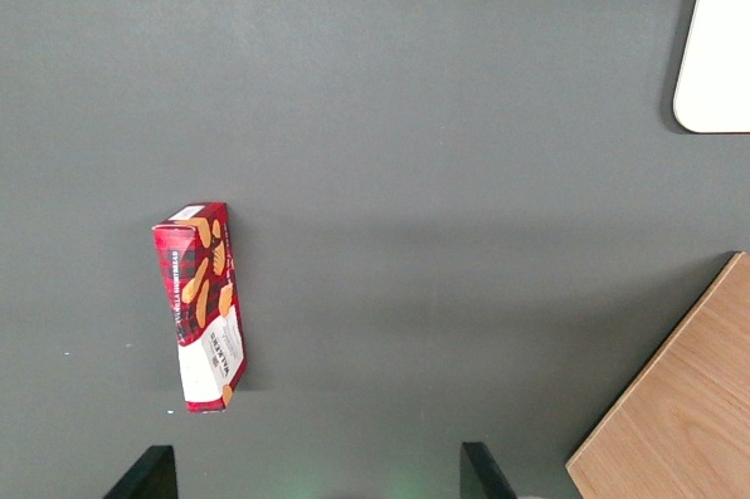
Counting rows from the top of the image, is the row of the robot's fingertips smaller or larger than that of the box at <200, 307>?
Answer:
larger
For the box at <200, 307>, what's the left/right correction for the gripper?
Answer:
14.4 cm to the left
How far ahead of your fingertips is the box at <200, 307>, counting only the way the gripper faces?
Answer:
35.2 cm
